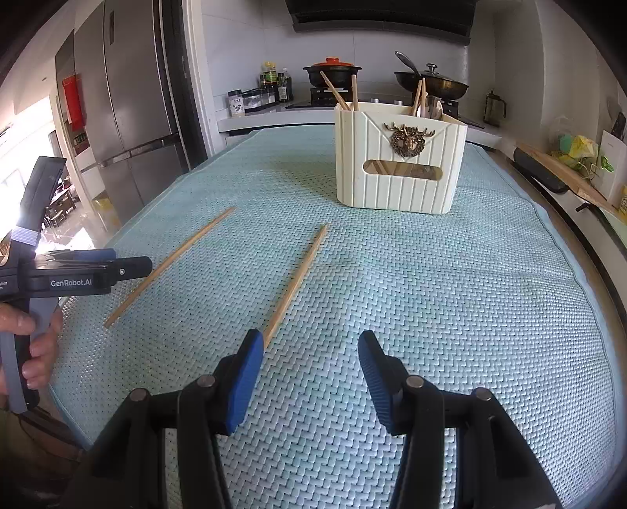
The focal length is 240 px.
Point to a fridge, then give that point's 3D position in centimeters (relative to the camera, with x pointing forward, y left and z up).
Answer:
(129, 118), at (70.8, 83.8, 71.2)

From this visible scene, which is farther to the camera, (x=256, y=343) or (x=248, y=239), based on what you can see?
(x=248, y=239)

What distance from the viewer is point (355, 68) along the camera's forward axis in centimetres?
72.0

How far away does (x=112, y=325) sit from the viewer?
0.610ft

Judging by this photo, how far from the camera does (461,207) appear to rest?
0.292 metres

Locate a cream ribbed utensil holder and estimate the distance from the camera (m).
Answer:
(400, 176), 0.256 m

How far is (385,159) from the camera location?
0.241m

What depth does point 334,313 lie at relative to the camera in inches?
7.29

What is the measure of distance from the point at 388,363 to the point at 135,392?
0.321 feet

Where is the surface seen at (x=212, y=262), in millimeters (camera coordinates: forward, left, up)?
(244, 104, 9)

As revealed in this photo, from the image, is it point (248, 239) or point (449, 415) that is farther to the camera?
point (248, 239)

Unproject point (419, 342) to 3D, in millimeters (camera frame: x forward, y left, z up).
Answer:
(161, -82, -54)

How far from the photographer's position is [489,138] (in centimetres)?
53.4

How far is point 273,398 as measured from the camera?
139 millimetres

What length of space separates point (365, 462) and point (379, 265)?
17.1 centimetres

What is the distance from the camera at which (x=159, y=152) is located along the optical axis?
0.821 metres

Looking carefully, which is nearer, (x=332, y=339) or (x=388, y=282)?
(x=332, y=339)

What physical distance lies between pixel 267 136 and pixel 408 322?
684 millimetres

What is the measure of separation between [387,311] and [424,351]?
0.045 m
